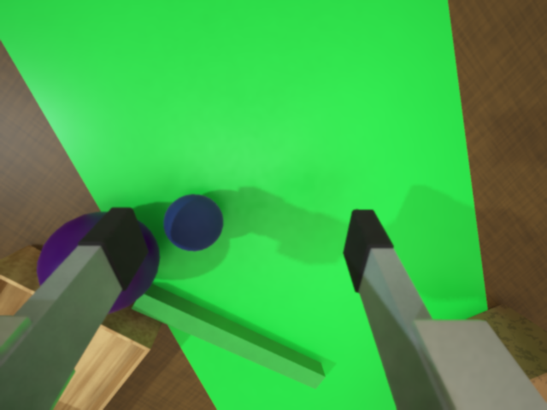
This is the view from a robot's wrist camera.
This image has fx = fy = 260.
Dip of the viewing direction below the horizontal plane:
74 degrees
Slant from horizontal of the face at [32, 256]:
90 degrees
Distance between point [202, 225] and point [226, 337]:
9.0 cm
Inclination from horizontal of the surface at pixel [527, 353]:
90 degrees
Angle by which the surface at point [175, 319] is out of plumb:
90 degrees
